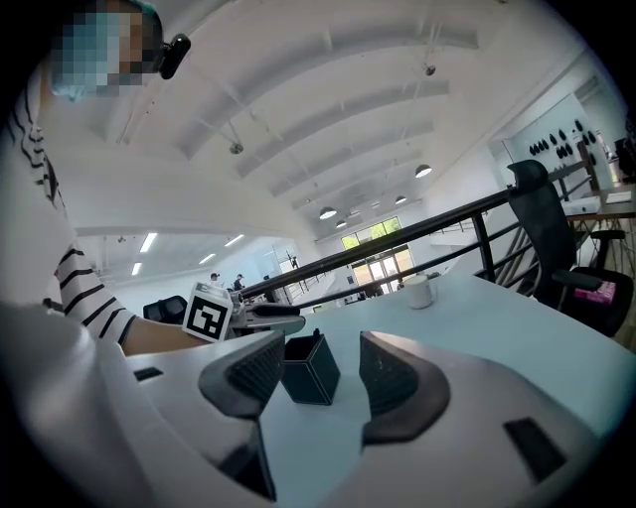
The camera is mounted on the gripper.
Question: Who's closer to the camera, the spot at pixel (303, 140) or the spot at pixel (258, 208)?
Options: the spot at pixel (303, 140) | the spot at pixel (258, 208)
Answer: the spot at pixel (303, 140)

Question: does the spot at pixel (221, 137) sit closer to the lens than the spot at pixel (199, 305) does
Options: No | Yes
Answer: No

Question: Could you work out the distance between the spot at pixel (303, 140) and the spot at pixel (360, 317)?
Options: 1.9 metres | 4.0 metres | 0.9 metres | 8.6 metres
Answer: 4.0 metres

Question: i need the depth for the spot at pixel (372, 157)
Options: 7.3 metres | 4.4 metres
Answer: 4.4 metres

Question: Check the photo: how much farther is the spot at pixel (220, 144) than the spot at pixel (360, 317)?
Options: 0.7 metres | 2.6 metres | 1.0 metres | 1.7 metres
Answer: 1.7 metres

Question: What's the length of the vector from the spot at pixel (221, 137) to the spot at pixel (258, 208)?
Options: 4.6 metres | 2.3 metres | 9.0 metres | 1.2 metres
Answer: 2.3 metres

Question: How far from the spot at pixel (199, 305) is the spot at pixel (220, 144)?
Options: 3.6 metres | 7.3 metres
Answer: 3.6 metres

